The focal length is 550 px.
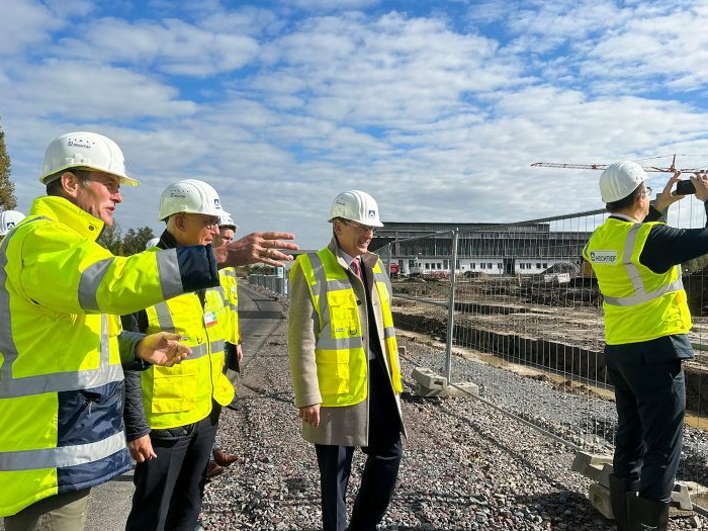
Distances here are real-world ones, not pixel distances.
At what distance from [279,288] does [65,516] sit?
37290mm

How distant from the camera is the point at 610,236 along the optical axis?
3556mm

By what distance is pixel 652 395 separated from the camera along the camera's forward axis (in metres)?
3.26

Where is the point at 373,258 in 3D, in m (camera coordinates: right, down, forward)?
(0.13, -0.05, 3.56)

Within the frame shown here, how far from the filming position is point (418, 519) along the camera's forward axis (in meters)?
3.88

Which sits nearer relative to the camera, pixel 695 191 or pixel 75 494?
pixel 75 494

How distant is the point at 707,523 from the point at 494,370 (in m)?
4.91

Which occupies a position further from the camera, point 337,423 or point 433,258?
point 433,258

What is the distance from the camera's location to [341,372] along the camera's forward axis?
3.18 m

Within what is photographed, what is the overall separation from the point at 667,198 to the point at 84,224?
3641 millimetres

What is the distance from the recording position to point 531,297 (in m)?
5.91

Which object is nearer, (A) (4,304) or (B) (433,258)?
(A) (4,304)

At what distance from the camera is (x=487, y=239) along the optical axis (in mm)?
6567

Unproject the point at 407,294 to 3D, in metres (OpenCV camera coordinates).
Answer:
(0.90, 0.50, 9.41)

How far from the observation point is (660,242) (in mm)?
3196

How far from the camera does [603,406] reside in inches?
296

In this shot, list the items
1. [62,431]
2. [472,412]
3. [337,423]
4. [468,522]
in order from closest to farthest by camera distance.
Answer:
[62,431]
[337,423]
[468,522]
[472,412]

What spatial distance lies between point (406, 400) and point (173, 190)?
529cm

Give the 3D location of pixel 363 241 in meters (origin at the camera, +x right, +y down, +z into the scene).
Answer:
(0.06, -0.15, 3.44)

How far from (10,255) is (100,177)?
498 millimetres

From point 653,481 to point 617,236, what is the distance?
4.80 ft

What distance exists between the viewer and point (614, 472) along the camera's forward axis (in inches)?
145

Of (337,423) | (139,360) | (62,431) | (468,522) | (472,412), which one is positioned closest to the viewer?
(62,431)
